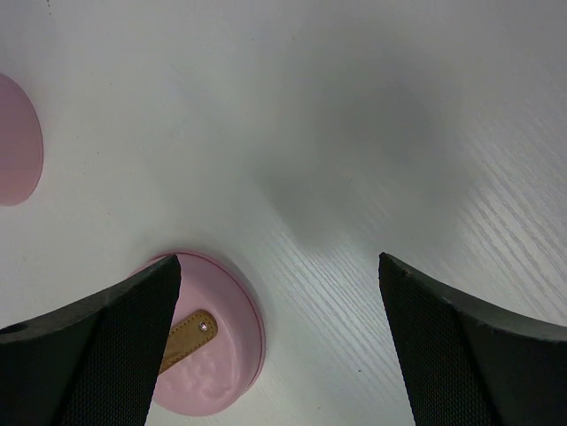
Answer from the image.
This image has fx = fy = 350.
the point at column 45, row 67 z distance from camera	9.7in
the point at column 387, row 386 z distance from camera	7.6in
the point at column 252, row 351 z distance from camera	8.2in
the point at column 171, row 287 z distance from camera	5.4in
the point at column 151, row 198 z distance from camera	9.1in
